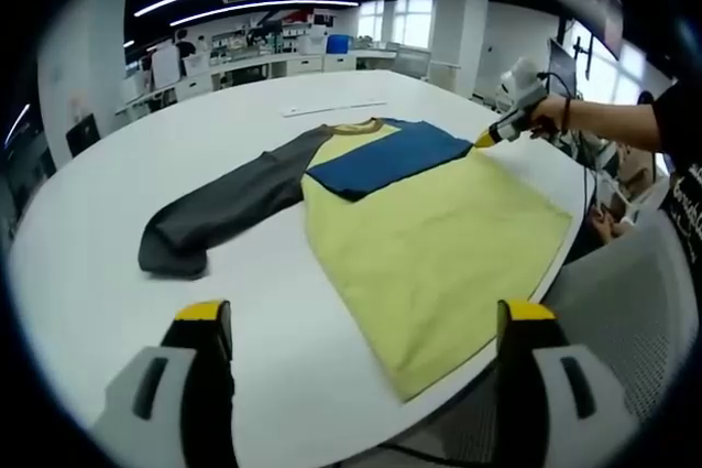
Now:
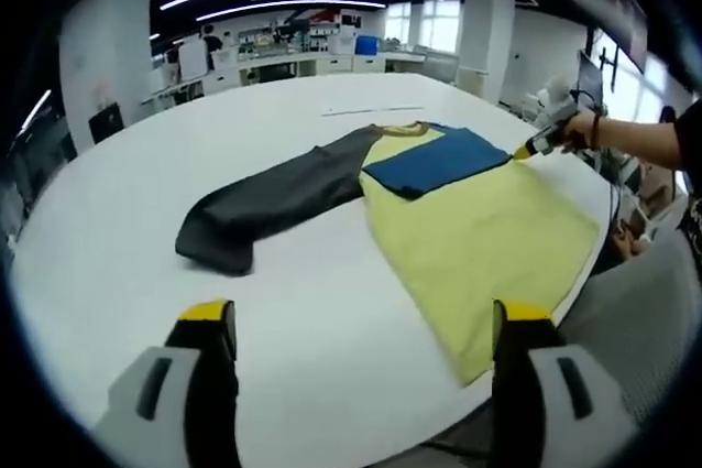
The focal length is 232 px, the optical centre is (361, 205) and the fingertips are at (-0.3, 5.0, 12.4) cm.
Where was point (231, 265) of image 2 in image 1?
[186, 272]
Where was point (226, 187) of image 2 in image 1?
[175, 202]
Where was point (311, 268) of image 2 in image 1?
[255, 275]
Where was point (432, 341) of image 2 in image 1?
[367, 354]
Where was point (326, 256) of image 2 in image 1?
[267, 262]
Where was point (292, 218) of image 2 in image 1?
[236, 226]
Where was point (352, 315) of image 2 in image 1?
[290, 323]
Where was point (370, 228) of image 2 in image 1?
[307, 234]
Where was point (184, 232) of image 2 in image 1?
[144, 245]
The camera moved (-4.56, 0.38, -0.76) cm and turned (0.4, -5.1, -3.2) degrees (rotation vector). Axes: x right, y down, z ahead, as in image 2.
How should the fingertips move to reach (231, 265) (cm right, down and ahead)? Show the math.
Same point in image 1: (186, 272)
Lens distortion: too large to triangulate
Depth ≈ 19.9 cm
Right of the camera ≈ -12.9 cm
Down from the camera ≈ 5.9 cm
Offset = (right, down, depth) − fingertips = (-12.9, 5.9, 19.9) − (-0.3, 5.0, 12.4) = (-12.6, 0.9, 7.5) cm
Between the fingers? no
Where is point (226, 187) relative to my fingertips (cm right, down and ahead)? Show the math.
Same point in image 1: (175, 202)
Lens distortion: too large to triangulate
Depth ≈ 28.4 cm
Right of the camera ≈ -18.9 cm
Down from the camera ≈ -2.5 cm
Offset = (right, down, depth) − fingertips = (-18.9, -2.5, 28.4) − (-0.3, 5.0, 12.4) = (-18.6, -7.5, 16.0) cm
Between the fingers? no
